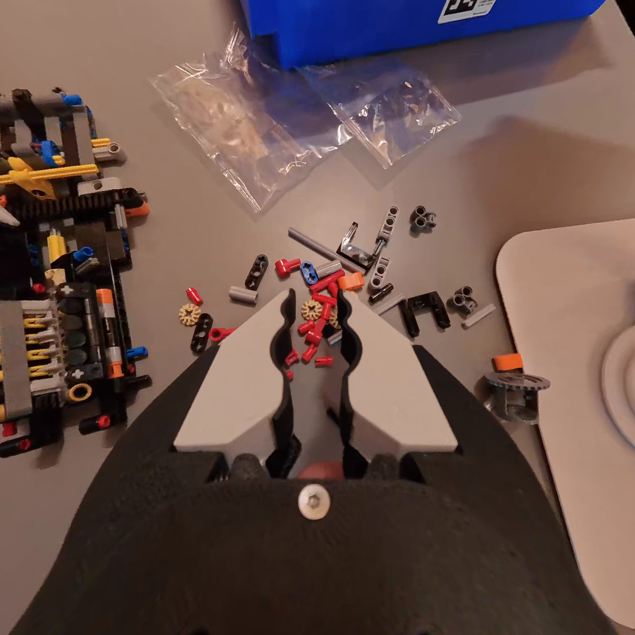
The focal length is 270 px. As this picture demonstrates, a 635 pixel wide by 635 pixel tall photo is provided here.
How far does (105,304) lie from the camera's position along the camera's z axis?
0.14m

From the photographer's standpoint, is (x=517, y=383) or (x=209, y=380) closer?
(x=209, y=380)

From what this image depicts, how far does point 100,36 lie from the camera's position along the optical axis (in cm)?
18.8

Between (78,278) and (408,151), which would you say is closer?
(78,278)

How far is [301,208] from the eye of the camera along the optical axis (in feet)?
0.58

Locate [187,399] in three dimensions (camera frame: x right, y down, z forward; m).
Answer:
(-0.036, 0.023, 0.073)

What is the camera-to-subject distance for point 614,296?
6.84 inches

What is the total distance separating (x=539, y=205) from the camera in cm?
18.7

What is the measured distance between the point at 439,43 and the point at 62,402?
1.119ft

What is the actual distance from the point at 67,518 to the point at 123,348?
8.9 cm

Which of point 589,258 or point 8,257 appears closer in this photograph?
point 8,257

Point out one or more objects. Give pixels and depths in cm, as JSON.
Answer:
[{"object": "blue box", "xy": [378, 31], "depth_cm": 18.3}]

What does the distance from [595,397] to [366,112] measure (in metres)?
0.23

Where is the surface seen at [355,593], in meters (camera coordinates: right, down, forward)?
(0.006, 0.041, 0.039)

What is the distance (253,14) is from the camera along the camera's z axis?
15.2 centimetres

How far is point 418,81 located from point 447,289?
15.2cm

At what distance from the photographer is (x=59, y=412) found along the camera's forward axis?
0.14 meters

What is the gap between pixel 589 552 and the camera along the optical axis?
0.479 feet
